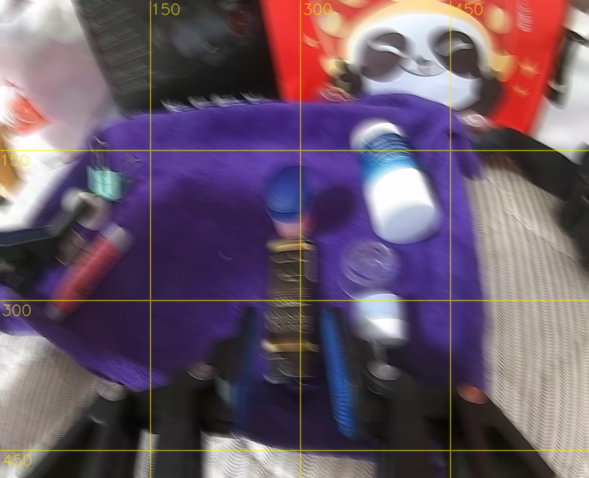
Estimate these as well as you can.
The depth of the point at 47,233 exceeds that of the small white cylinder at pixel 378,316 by 20 millimeters.
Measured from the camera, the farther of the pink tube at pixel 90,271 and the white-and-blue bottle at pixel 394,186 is the pink tube.
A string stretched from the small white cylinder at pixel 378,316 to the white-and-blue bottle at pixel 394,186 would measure 67 millimeters.
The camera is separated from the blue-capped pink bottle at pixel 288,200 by 150 millimeters.
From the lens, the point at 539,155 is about 168 millimeters away.
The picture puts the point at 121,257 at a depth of 187 millimeters.
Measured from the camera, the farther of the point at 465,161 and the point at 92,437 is the point at 465,161.
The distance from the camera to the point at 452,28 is 142 millimeters.
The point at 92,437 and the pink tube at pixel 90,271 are 156 millimeters apart.
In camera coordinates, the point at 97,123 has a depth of 295 millimeters.
